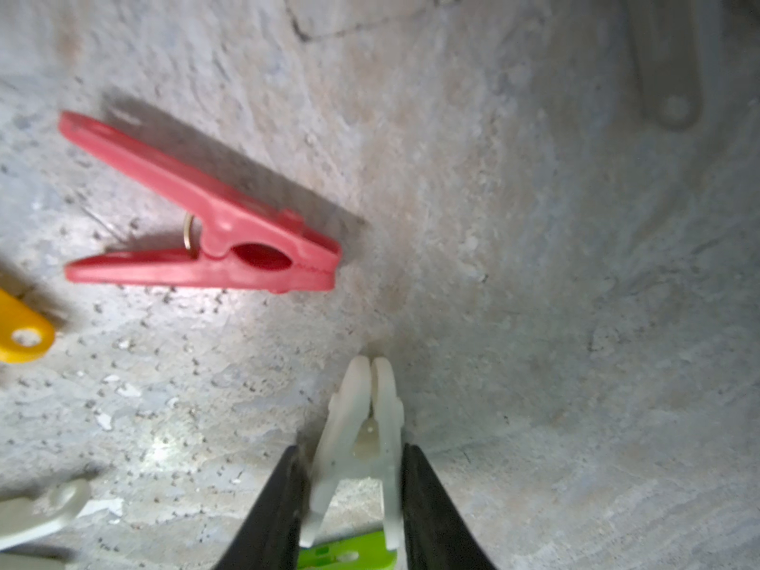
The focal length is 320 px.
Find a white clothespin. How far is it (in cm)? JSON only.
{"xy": [358, 450], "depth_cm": 8.8}
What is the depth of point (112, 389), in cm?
8.7
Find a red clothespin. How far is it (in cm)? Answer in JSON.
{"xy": [260, 250], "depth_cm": 6.9}
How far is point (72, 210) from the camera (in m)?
0.071
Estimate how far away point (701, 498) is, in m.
0.120
